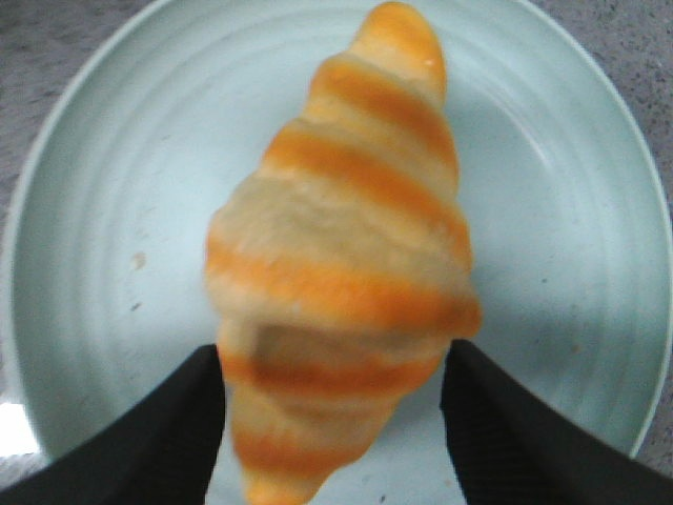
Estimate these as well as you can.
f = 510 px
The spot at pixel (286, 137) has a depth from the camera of 143mm.
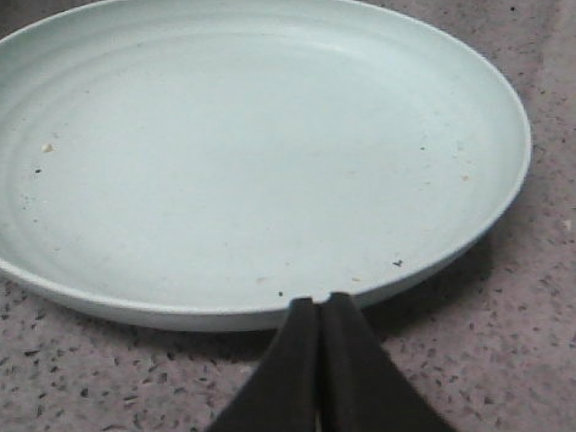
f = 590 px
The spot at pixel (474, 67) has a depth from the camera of 242mm.
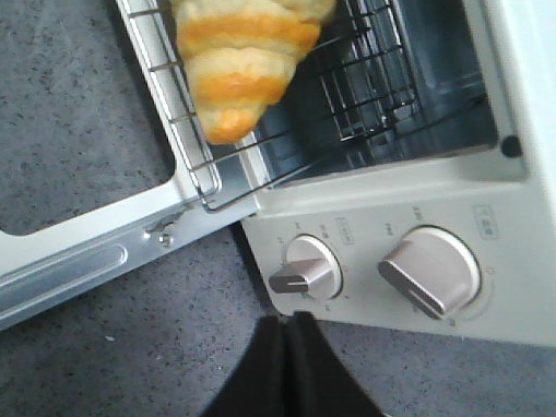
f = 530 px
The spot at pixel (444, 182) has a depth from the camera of 224mm.
